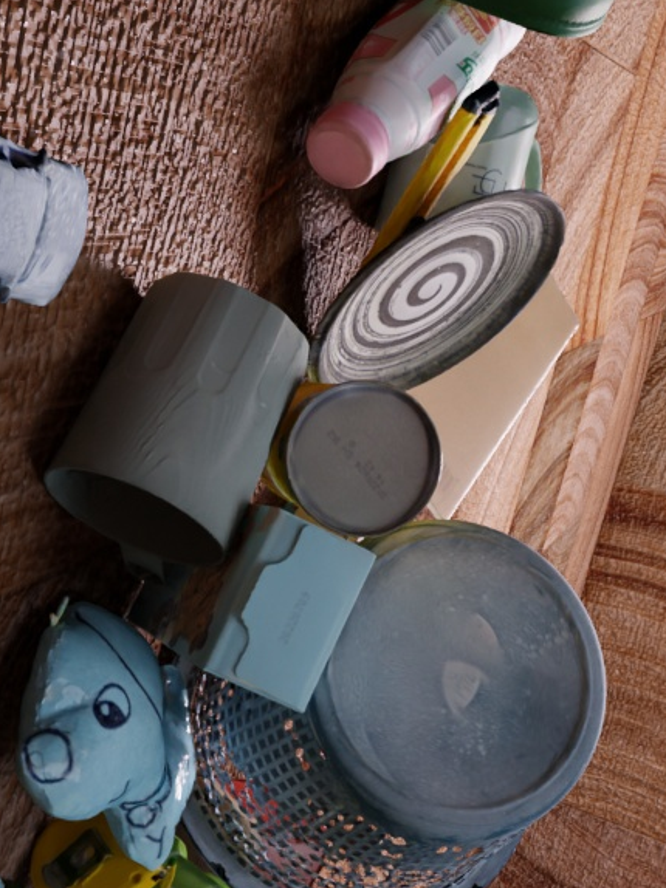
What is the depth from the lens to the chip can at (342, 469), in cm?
71.6
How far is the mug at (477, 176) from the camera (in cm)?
90.0
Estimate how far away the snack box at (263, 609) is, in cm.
66.2
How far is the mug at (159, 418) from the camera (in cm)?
63.4
